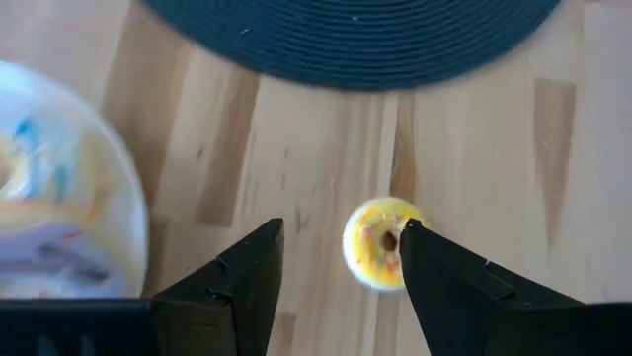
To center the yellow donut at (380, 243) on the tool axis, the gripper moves 2 cm right and 4 cm down.
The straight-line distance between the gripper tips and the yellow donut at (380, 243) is 7 cm.
